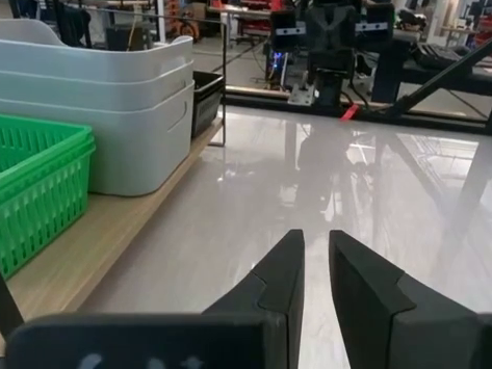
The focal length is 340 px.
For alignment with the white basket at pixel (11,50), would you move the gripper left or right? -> Left.
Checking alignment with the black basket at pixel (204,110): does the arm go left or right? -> Left.
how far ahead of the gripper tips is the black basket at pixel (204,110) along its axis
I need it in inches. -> 13 in.
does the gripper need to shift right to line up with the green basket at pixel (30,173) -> No.
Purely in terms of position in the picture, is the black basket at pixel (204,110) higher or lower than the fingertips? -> Higher.
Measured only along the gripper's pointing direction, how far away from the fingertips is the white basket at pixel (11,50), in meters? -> 0.18 m.
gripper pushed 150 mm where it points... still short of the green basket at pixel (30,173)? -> No.
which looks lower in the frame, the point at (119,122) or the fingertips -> The fingertips.
